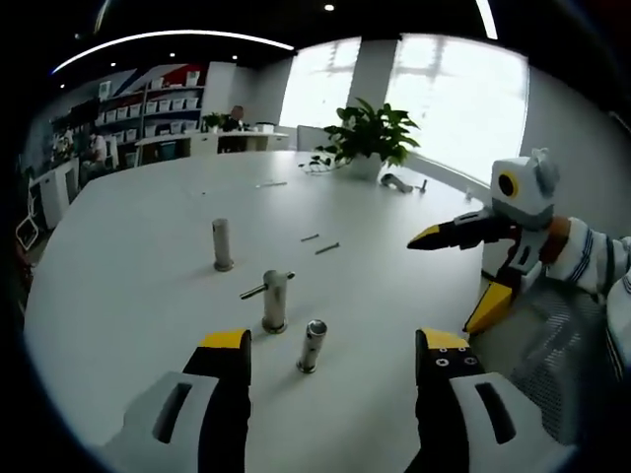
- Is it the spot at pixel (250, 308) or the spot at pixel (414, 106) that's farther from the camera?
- the spot at pixel (414, 106)
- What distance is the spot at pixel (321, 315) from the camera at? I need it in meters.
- 0.2 meters
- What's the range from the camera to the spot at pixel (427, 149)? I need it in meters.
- 2.1 meters
